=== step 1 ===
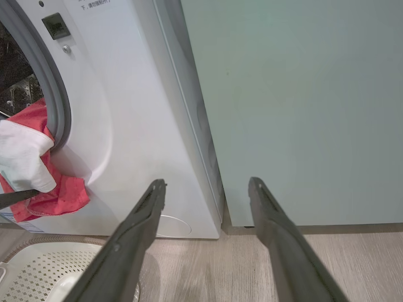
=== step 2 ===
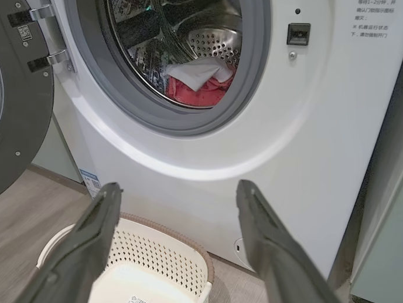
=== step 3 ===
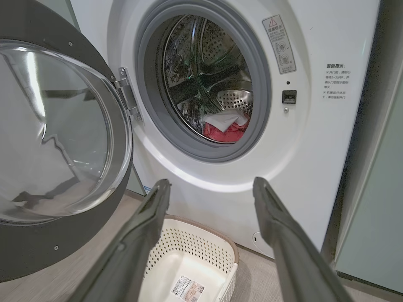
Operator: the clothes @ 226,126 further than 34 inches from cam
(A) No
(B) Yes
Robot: A
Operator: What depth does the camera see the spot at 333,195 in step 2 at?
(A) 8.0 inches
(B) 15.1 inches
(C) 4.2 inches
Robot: B
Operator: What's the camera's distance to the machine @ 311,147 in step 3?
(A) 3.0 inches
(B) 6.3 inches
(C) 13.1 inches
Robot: C
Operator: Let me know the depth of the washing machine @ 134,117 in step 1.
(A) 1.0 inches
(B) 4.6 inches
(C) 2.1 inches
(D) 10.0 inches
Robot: D
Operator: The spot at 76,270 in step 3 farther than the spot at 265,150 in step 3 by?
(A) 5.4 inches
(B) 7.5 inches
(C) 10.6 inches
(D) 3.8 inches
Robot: C
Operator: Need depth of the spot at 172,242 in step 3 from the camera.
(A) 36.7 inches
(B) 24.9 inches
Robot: B
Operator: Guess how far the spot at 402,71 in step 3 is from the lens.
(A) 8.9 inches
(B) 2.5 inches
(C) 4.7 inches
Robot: A
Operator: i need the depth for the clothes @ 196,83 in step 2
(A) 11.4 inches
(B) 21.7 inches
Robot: B
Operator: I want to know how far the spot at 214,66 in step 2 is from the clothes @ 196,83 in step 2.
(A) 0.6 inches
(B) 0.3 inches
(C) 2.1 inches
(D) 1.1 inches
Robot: C
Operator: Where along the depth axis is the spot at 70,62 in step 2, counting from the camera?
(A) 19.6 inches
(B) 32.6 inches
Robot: A
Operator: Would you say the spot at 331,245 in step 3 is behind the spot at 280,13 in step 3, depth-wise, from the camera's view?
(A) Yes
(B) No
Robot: A
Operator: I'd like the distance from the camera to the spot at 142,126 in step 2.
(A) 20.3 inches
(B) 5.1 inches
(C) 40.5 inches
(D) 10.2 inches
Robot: A
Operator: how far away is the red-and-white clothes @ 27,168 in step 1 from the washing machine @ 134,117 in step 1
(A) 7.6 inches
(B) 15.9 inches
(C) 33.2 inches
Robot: A
